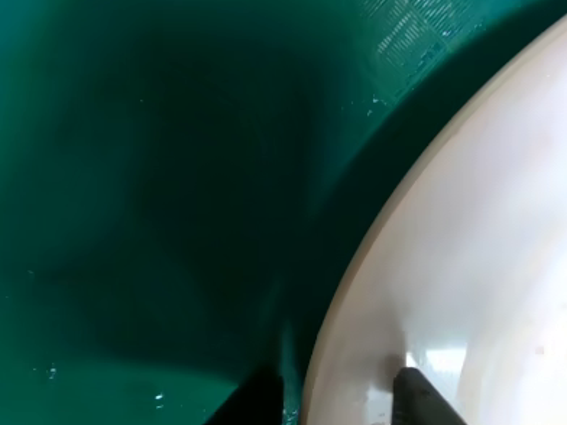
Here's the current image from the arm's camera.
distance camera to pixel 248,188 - 9 cm
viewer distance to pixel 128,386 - 10 cm
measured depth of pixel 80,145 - 9 cm
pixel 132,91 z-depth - 8 cm
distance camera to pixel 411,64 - 8 cm
